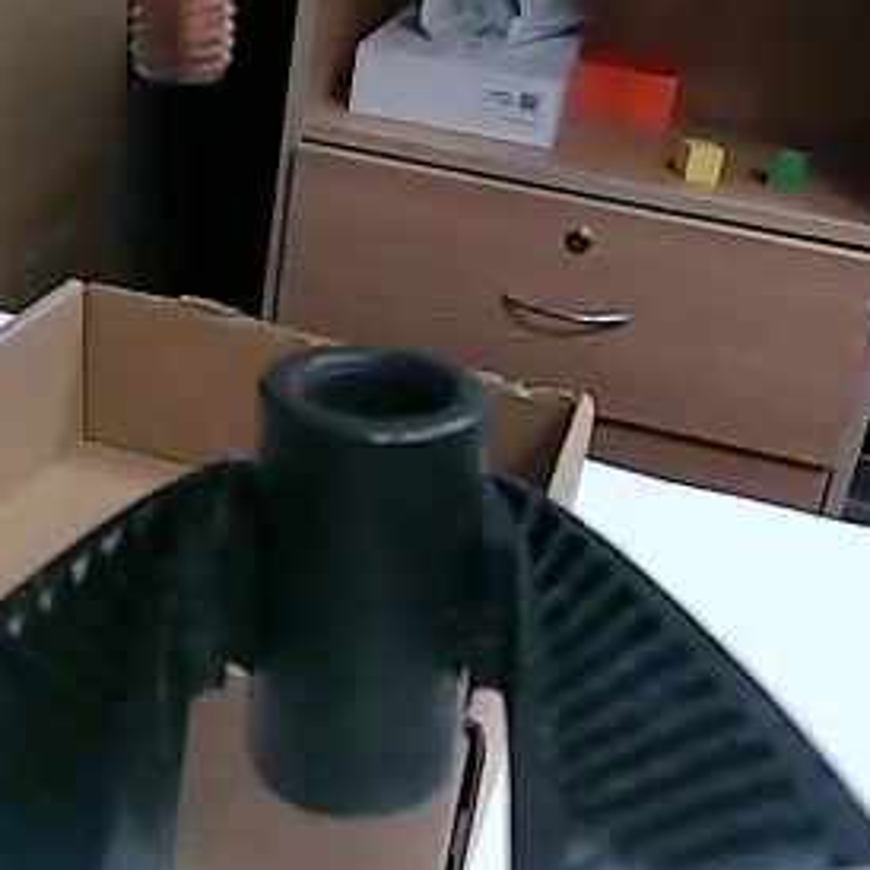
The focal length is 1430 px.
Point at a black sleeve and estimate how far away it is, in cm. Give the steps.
Location: (366, 630)
Edges: (363, 818), (376, 351)
Apparent size = √((376 − 363)² + (818 − 351)²) = 467 px
True size ≈ 4.3 cm
Depth = focal length × true size ÷ apparent size = 1430 × 4.3 ÷ 467 = 13.2 cm
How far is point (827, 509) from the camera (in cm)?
124.4
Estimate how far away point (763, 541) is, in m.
0.417
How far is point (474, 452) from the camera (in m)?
0.123
